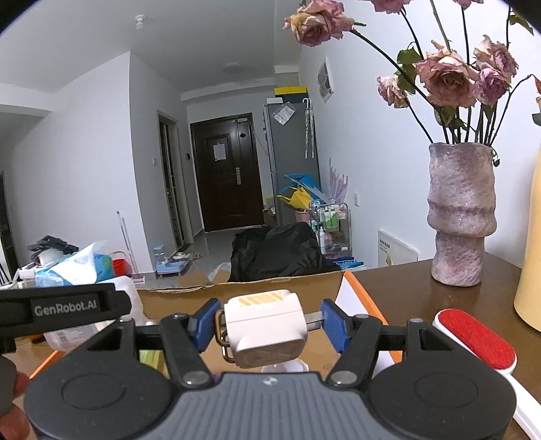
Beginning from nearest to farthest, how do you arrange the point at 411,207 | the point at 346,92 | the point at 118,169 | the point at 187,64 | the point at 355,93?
the point at 411,207, the point at 355,93, the point at 346,92, the point at 118,169, the point at 187,64

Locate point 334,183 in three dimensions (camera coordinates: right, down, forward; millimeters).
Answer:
(570, -549, 2193)

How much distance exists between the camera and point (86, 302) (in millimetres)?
104

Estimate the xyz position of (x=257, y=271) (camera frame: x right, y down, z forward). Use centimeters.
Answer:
(-7.8, 15.5, 141.0)

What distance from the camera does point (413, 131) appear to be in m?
0.83

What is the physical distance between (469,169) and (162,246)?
295.3 centimetres

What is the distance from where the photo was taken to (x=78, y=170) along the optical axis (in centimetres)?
220.6

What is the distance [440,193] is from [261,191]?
437.1cm

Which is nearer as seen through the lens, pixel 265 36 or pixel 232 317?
pixel 232 317

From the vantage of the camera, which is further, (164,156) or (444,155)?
(164,156)

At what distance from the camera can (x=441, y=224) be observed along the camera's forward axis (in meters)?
0.34

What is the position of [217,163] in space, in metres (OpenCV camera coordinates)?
(-0.999, -1.480, 4.421)

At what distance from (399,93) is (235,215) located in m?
4.44

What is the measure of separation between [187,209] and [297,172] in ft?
6.43

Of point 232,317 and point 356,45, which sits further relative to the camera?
point 356,45

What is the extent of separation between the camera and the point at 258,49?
268.7 centimetres

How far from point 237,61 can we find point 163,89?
1189 millimetres

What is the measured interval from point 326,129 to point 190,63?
2.31 metres

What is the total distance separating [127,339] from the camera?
70 millimetres

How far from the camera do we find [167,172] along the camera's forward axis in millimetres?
3375

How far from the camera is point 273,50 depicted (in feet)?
8.90

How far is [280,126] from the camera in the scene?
8.778ft

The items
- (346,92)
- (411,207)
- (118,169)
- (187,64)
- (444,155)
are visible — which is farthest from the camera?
(187,64)
